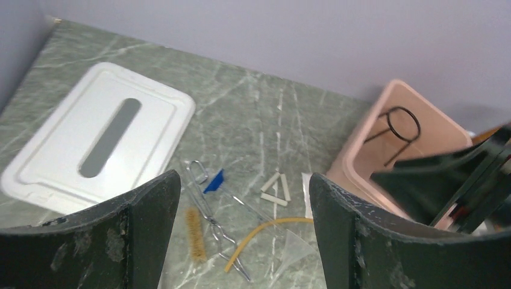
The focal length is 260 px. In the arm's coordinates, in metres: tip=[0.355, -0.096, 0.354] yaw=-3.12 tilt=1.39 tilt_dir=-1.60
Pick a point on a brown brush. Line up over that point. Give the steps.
Brown brush: pixel (196, 241)
Going straight down, the gripper lands at: (191, 245)
Gap right in the picture ≈ 0.005 m
Gap up in the picture ≈ 0.007 m
Picture right, in the arm's axes = (cos(yaw), sin(yaw)) = (cos(-3.12), sin(-3.12)) = (-1.000, -0.022)
Picture up, in the arm's axes = (-sin(yaw), cos(yaw)) = (0.022, -1.000)
Move = gap right × picture right + gap up × picture up = 0.005 × (-1.000, -0.022) + 0.007 × (0.022, -1.000) = (-0.005, -0.007) m
New position = tip + move = (0.355, -0.096) + (-0.005, -0.007) = (0.350, -0.103) m
Distance to move = √((-0.005)² + (-0.007)²) = 0.009 m
Lined up already (within 0.02 m)? 0.009 < 0.02, so yes
